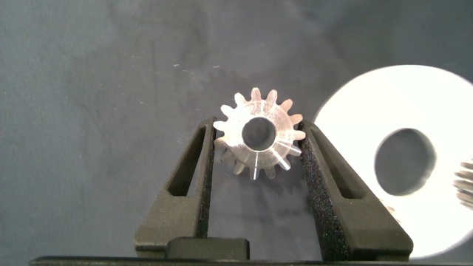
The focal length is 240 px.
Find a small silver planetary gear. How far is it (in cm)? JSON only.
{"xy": [259, 150], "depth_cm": 11.2}
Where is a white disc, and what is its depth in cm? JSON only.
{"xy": [416, 97], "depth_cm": 16.7}
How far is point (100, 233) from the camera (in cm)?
18.0
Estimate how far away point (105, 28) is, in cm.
17.3
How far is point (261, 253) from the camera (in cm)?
18.2
